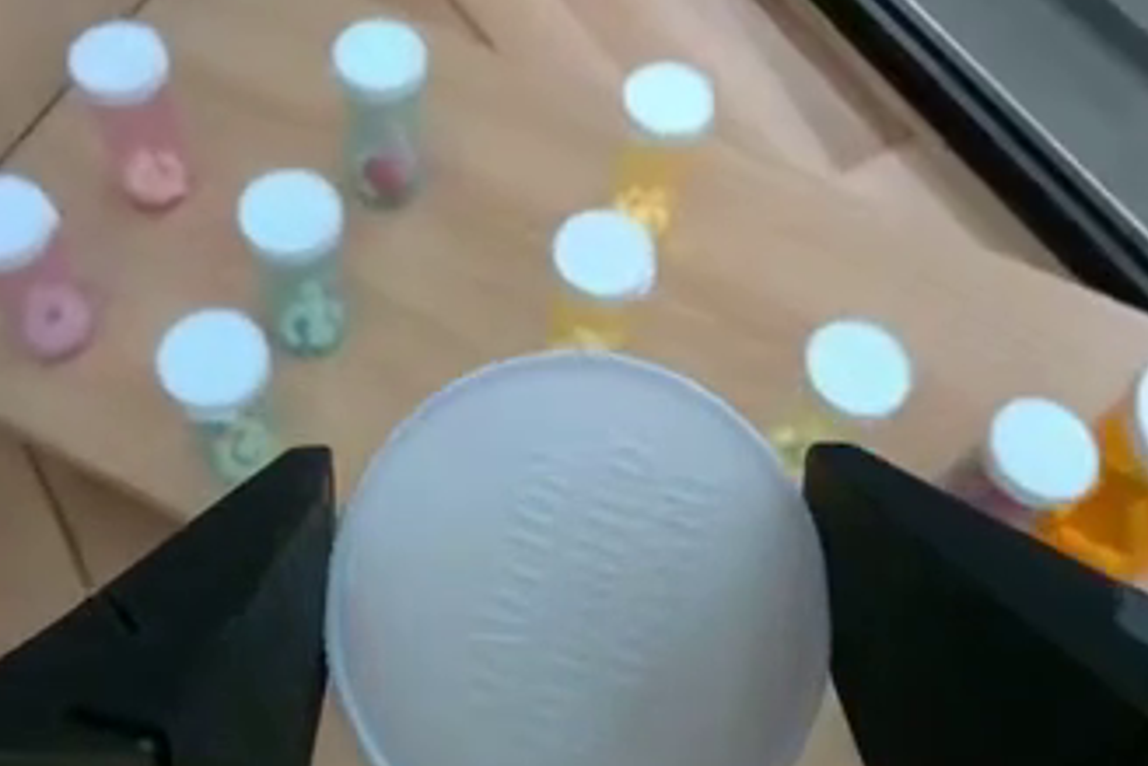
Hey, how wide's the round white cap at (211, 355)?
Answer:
Maybe 2.6cm.
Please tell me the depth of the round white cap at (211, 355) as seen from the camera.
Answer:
Estimated at 27.0cm.
